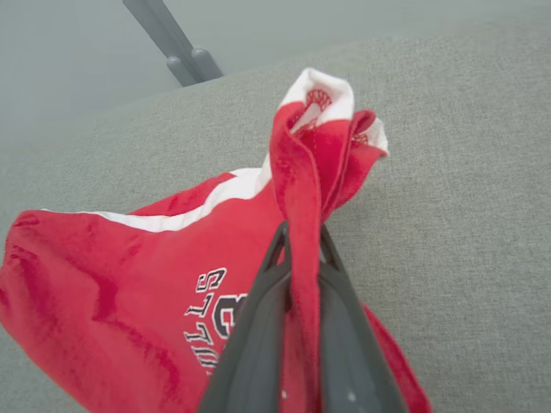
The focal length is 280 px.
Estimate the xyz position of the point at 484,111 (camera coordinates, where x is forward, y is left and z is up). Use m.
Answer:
(0.208, -0.163, 0.074)

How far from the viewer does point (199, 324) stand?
129 millimetres

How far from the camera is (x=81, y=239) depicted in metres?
0.22

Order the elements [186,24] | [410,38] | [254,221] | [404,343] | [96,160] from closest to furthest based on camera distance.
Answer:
[254,221] → [404,343] → [410,38] → [96,160] → [186,24]

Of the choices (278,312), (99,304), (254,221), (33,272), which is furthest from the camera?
(33,272)

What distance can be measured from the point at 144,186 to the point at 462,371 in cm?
29.6

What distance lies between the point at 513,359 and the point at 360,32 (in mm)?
626

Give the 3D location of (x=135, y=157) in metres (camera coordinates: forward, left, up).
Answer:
(0.319, 0.155, 0.055)

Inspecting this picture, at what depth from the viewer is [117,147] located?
340 mm

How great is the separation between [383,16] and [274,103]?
17.52 inches

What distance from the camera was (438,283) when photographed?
16.9 cm

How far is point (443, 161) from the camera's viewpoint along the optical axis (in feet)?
0.66

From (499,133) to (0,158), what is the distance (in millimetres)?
653

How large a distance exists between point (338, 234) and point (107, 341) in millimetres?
165

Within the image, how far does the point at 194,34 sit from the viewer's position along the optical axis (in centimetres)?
60.7

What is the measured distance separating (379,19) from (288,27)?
18.7cm

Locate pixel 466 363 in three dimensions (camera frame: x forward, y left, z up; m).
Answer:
(0.149, -0.106, -0.088)

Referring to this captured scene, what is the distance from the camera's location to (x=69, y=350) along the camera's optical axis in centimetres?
18.4

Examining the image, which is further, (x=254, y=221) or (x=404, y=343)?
(x=404, y=343)

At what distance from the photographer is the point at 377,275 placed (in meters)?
0.18

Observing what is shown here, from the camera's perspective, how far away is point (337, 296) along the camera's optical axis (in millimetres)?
69

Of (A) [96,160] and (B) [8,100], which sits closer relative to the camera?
(A) [96,160]
